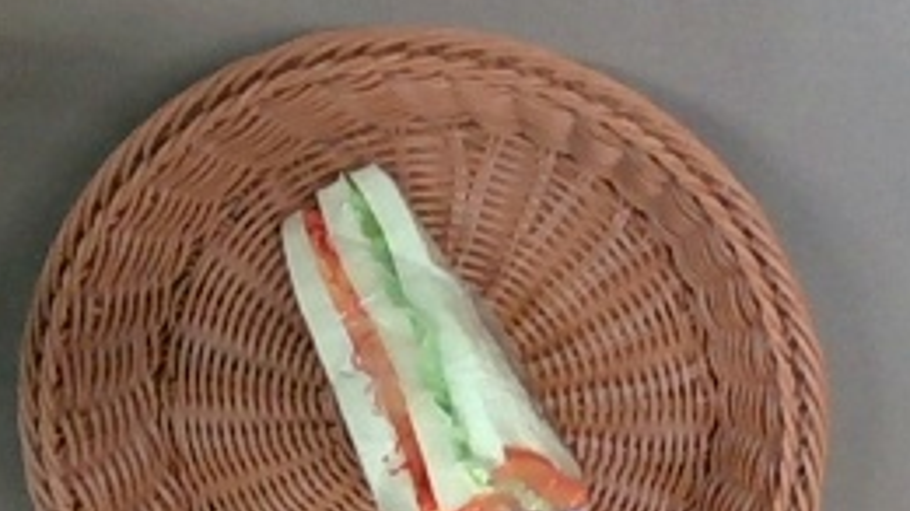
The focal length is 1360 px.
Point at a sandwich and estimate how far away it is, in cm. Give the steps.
Position in the image: (474, 474)
Endpoints: (344, 419), (491, 331)
Apparent size = √((491 − 344)² + (419 − 331)²) = 171 px
Actual size ≈ 5.7 cm
Depth = focal length × actual size ÷ apparent size = 1360 × 5.7 ÷ 171 = 45.3 cm
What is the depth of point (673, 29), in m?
0.511
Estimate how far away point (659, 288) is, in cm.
51.6
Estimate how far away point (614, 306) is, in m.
0.516
